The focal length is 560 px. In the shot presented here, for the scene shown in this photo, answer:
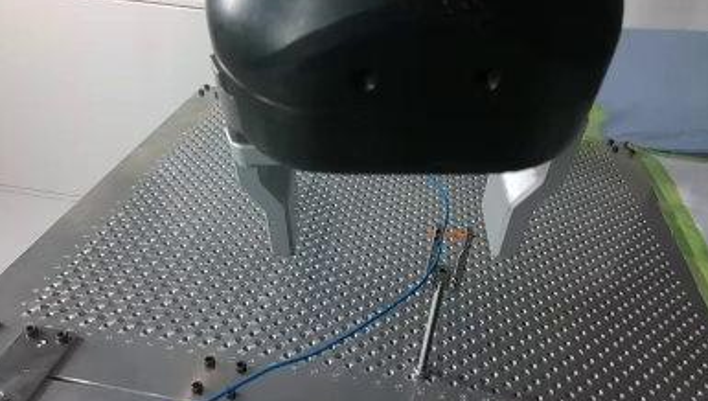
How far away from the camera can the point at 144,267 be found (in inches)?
24.57

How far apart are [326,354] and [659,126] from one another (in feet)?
2.93

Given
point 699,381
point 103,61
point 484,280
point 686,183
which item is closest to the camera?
point 699,381

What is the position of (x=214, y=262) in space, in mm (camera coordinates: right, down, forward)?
(-162, 71, 644)

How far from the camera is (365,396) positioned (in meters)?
0.50

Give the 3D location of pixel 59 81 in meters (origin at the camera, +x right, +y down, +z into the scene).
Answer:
(-0.880, -0.355, 1.688)

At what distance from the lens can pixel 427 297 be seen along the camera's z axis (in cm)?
62.4

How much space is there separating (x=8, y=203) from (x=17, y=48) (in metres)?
0.56

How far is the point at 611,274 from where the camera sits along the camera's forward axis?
0.69 m

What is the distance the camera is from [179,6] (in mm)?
1513

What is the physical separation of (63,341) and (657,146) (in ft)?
3.37

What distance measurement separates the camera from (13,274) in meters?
0.59

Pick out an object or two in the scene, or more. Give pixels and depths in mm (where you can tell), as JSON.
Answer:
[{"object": "cable", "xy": [388, 309]}, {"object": "clip post", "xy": [434, 298], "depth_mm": 481}]

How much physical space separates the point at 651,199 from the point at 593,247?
0.20 meters

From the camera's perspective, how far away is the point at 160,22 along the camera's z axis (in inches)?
60.70

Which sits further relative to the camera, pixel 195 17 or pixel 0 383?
pixel 195 17

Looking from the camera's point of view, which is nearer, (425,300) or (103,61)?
(425,300)

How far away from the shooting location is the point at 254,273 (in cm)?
63.3
